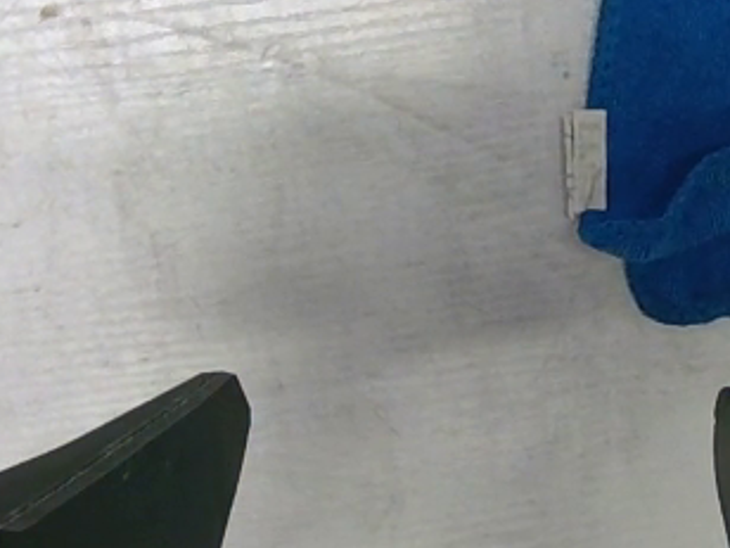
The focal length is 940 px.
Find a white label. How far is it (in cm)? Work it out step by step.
Position in the image: (588, 122)
Opposite edges: (584, 110), (584, 209)
Size in pixels = 209 - 110 = 99 px
Real size: about 2.4 cm
Distance = focal length * real size / size in pixels = 940 * 2.4 / 99 = 22.8 cm
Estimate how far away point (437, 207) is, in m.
0.221
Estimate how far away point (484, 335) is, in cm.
23.0
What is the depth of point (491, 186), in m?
0.222
